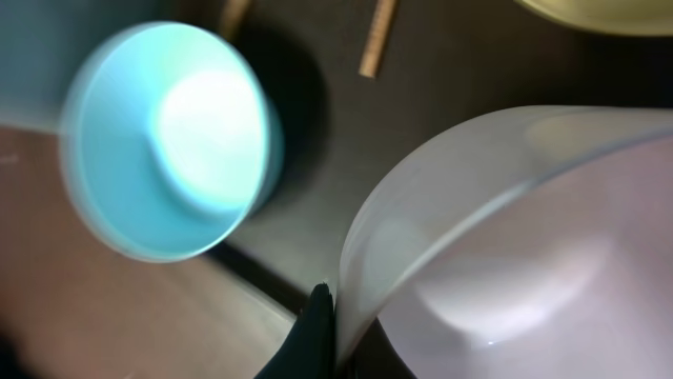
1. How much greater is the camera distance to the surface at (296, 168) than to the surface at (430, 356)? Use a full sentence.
The depth gap between the surface at (430, 356) and the farther surface at (296, 168) is 8.3 cm.
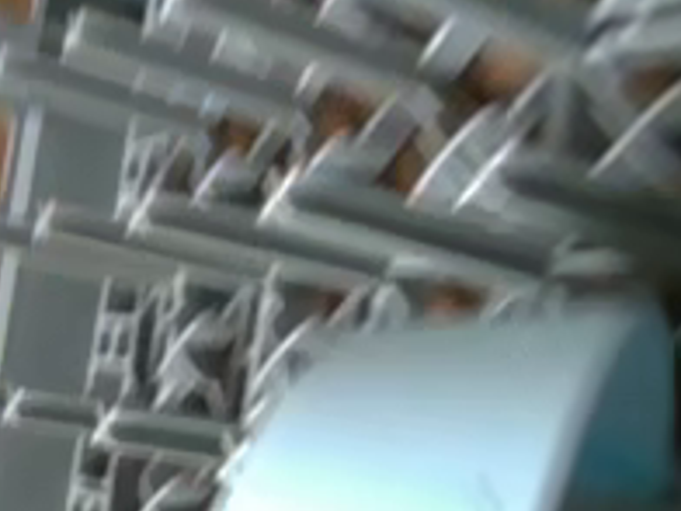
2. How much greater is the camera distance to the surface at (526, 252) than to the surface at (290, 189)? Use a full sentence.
The depth gap between the surface at (290, 189) and the farther surface at (526, 252) is 3.9 cm.
